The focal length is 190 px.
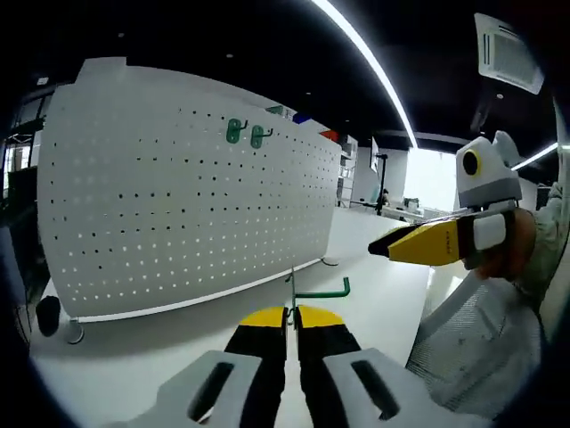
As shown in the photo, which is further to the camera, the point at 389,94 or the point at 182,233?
the point at 389,94

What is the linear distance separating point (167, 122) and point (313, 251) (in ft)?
1.61

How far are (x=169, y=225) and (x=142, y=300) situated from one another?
0.477ft

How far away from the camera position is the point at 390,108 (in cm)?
304.5

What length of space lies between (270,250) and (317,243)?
0.625 ft

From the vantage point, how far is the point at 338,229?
1055 mm

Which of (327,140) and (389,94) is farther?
(389,94)

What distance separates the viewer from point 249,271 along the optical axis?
1.283ft

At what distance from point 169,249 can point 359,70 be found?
317.2cm

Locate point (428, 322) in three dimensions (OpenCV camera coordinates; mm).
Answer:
(286, 213, 258)

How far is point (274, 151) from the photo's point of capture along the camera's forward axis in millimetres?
365

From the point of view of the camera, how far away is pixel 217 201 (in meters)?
0.30

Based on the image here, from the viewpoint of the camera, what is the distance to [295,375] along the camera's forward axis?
0.610 feet

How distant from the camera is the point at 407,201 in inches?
136.78

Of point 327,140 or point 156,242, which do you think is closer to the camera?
point 156,242

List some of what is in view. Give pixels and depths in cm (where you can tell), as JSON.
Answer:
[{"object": "grey mesh sleeve", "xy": [472, 348]}, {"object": "white table", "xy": [378, 299], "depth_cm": 38.5}, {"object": "white pegboard", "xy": [178, 205], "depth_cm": 25.4}, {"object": "green hook", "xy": [321, 294]}]

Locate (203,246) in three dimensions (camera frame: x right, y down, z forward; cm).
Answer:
(-14.6, 5.0, 30.0)

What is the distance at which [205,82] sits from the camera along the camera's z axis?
2.17m
